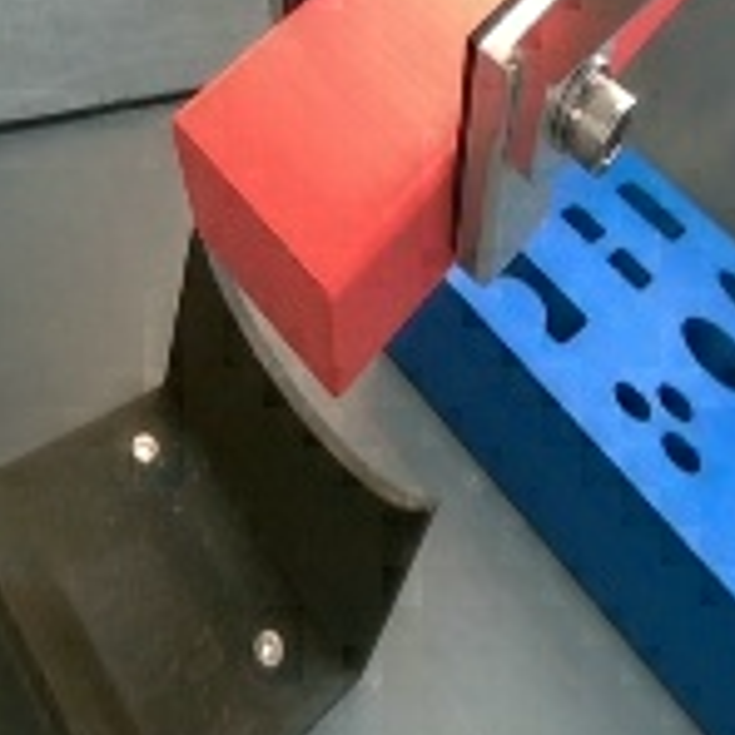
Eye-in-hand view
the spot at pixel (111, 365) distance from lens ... 0.33m
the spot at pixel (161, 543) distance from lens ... 0.28m
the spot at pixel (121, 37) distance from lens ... 0.43m
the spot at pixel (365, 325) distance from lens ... 0.13m
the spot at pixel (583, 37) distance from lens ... 0.11m
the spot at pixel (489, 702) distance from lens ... 0.30m
